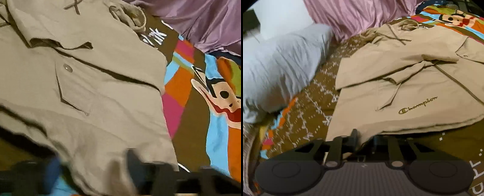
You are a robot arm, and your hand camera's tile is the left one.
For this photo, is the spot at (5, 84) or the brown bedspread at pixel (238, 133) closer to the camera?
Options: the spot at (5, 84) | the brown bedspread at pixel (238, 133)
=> the spot at (5, 84)
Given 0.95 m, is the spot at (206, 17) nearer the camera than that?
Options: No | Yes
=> No
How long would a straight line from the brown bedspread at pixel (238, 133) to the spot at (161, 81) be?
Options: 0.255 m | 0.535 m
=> 0.255 m
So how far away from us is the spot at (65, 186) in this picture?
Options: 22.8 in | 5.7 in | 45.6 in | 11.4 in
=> 5.7 in
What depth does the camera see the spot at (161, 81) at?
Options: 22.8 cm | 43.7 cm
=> 43.7 cm
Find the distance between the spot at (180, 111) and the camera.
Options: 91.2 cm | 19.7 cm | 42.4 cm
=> 42.4 cm
